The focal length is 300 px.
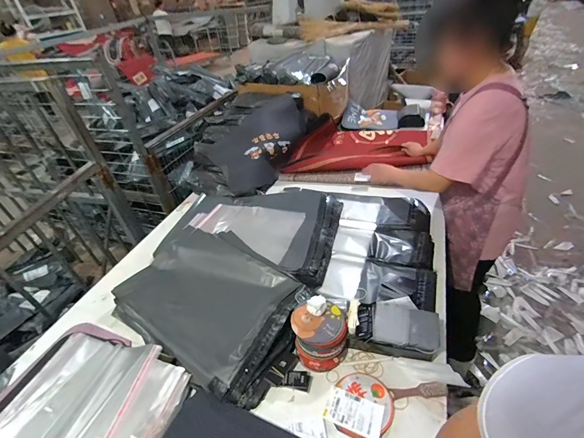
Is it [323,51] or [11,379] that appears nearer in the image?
[11,379]

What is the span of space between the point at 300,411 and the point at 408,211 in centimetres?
79.6

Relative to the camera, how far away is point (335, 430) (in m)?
0.690

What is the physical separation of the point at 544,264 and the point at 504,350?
0.722 metres

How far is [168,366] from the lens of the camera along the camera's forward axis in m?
0.837

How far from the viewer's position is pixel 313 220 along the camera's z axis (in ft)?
3.907

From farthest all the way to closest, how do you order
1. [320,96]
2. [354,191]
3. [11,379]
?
[320,96]
[354,191]
[11,379]

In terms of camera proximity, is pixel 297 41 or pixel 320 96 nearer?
pixel 320 96

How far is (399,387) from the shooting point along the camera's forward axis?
0.748 metres

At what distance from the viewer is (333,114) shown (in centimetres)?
181.5

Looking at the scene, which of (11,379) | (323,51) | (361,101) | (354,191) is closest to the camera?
(11,379)

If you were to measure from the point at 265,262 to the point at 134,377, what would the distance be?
0.494 metres

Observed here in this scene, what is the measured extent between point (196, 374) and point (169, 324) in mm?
175

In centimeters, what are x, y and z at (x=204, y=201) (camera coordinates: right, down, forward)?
(-42.9, -8.5, 148.4)

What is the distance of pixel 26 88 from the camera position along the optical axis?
4.240 ft

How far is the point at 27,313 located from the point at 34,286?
220 millimetres

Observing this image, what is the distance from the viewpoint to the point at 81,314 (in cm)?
103.1

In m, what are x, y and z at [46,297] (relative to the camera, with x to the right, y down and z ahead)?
(-1.448, 0.459, 1.777)

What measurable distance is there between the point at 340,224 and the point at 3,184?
76.78 inches

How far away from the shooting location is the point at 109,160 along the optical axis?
1.795 meters

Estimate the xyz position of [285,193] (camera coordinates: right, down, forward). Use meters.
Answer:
(-0.031, -0.115, 1.383)

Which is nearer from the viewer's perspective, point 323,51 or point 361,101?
point 323,51

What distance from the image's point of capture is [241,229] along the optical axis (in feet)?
4.056
